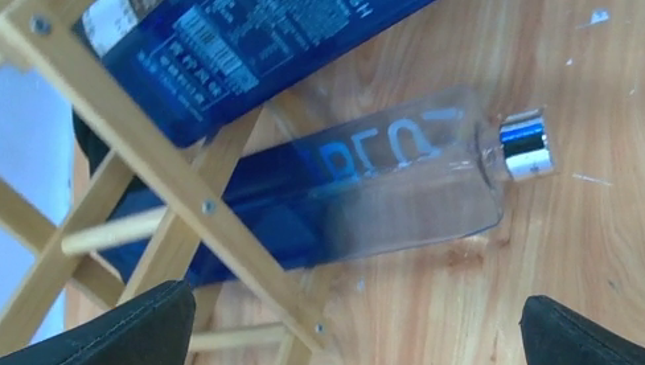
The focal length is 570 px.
straight-line distance the spot at [353, 171] to the silver cap seen at [526, 146] = 9.9 centimetres
the silver cap seen at [526, 146] z distance from camera = 26.6 centimetres
depth reading for the spot at [221, 103] = 27.6 centimetres
the spot at [32, 210] → the spot at [81, 250] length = 3.8 centimetres
camera range to the spot at [32, 210] = 33.7 centimetres
camera-nearest of the spot at [81, 250] and the spot at [171, 176] = the spot at [171, 176]
depth of the spot at [336, 312] = 42.6 centimetres
the spot at [171, 176] to the spot at [221, 103] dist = 4.1 centimetres
